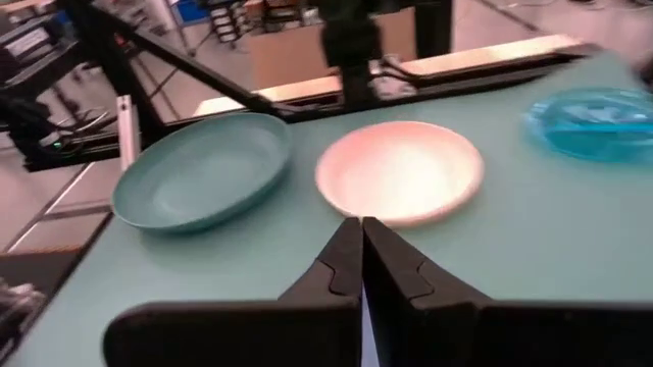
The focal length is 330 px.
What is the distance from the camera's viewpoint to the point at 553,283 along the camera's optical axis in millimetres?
264

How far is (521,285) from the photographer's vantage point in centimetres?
26.8

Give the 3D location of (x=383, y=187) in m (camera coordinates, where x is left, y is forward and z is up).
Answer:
(-0.068, 0.392, -0.003)

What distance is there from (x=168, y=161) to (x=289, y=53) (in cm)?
131.7

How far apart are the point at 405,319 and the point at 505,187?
13.58 inches

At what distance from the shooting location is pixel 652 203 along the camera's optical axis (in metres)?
0.304

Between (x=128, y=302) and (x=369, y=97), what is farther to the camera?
(x=369, y=97)

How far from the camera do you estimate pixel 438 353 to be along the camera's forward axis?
49mm

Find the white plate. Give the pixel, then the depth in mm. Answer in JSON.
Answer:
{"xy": [400, 170], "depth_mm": 408}

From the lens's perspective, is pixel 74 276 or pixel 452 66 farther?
pixel 452 66

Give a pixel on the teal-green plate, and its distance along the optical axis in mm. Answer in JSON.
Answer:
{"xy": [199, 168], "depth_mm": 509}

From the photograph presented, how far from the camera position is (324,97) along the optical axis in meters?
0.575

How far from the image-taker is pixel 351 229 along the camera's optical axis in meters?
0.094

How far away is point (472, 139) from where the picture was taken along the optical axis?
1.415ft

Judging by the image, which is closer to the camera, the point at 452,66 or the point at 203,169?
the point at 203,169

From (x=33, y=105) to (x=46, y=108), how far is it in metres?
0.024

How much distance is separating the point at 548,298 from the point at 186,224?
35.5cm

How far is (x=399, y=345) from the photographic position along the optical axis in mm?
66

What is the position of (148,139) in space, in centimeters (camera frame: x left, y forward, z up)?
(31.3, 57.9, 8.1)
